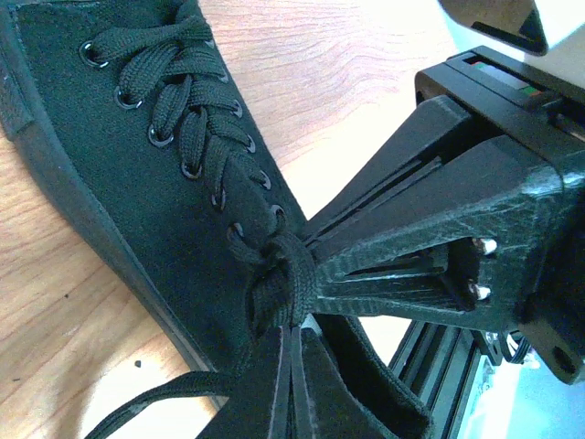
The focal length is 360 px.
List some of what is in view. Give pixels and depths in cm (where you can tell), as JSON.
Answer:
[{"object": "shoe", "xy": [111, 175], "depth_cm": 12.1}, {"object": "lace knot", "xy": [279, 275]}]

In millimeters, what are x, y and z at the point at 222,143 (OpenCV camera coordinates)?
(-23, -27, 123)

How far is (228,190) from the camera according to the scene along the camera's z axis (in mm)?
120

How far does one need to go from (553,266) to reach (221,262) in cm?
10.3

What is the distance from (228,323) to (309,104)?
0.179 m

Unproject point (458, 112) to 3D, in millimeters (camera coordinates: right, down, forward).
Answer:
(49, -31, 102)

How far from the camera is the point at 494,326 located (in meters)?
0.115

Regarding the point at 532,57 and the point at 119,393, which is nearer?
the point at 532,57

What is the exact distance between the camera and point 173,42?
0.431ft

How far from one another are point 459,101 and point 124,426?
0.162 meters

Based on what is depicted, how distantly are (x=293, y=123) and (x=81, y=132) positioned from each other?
0.480 ft

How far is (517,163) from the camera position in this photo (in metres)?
0.081

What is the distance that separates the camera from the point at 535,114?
0.093 metres

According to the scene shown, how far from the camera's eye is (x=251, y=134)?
144 mm

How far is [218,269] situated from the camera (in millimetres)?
131

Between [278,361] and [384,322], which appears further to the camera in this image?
[384,322]

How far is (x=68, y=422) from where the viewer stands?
0.122 metres

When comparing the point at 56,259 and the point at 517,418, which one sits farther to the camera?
the point at 517,418
